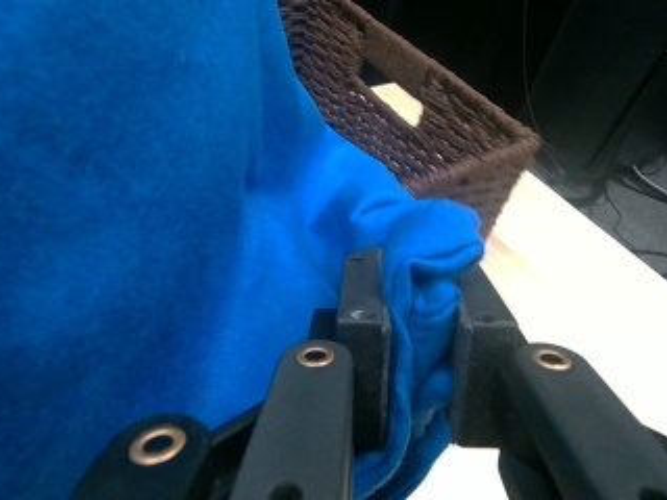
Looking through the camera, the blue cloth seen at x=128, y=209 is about 9 cm away.
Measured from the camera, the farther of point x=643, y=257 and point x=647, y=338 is point x=643, y=257.
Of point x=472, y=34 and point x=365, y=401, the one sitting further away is point x=472, y=34.
